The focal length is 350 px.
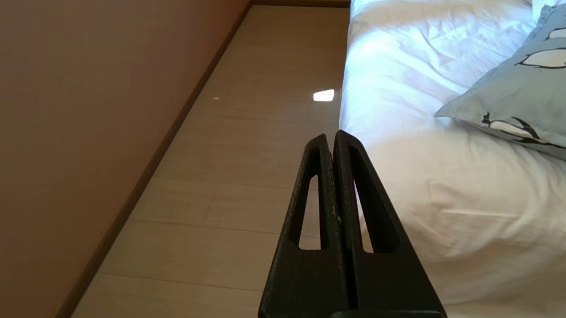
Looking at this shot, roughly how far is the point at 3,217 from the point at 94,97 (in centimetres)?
41.5

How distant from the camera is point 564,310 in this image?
1.876 ft

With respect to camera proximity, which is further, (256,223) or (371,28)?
(256,223)

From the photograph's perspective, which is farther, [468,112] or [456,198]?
[468,112]

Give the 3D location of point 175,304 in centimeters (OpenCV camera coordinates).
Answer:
(-30.9, 42.1, 100.8)

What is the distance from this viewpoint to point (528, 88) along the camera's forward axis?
1.670 feet

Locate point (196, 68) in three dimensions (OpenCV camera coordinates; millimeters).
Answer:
(-432, -453, 1755)

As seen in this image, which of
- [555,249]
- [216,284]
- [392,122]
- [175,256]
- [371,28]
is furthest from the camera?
[175,256]

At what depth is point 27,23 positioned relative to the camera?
82.9 centimetres

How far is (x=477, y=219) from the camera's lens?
0.507 meters

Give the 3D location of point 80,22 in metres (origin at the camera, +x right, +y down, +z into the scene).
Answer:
(-0.562, -0.380, 0.982)

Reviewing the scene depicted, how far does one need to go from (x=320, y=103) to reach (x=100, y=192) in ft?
3.450

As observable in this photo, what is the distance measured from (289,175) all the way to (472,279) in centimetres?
88.5

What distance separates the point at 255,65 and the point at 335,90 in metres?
0.514

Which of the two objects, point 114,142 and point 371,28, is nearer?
point 371,28

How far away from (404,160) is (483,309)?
0.999 feet

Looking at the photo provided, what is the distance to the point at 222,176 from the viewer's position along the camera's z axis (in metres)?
1.379

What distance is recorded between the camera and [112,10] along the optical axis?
1.111 meters

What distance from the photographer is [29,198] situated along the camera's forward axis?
33.72 inches

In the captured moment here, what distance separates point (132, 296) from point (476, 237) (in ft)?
3.097

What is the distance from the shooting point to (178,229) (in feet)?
3.938

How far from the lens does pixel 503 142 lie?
562 mm

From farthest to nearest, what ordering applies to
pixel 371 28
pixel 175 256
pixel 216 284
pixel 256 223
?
pixel 256 223 > pixel 175 256 > pixel 216 284 > pixel 371 28
